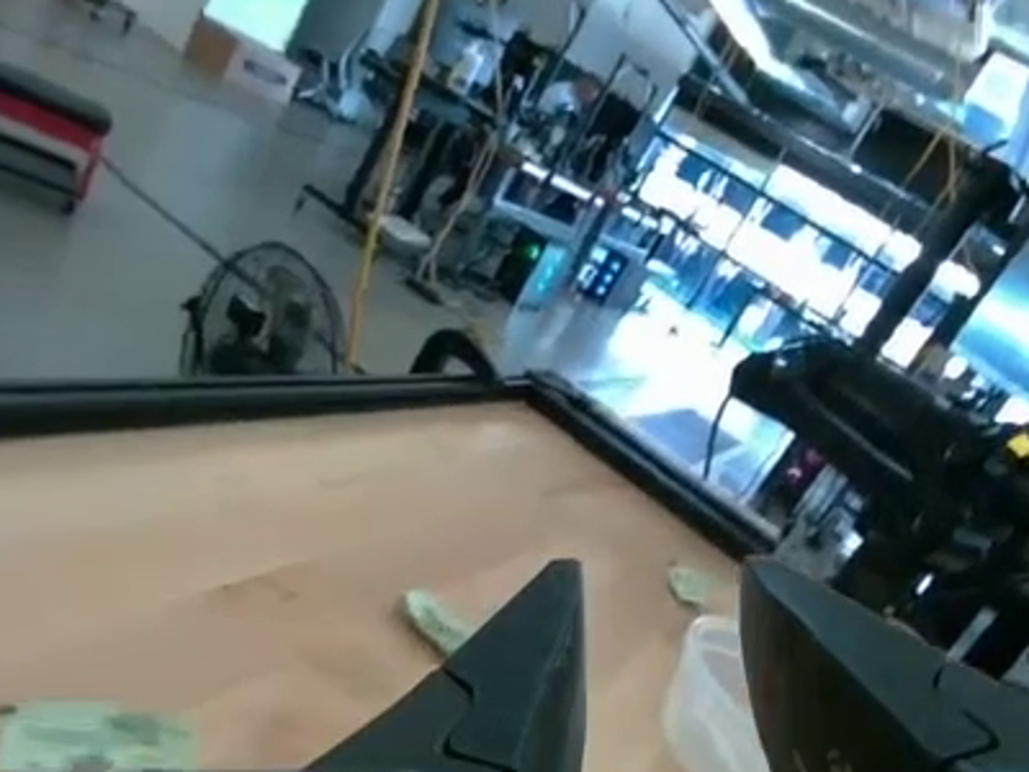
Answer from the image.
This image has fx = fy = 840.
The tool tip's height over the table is 19 cm.
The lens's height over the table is 23 cm.
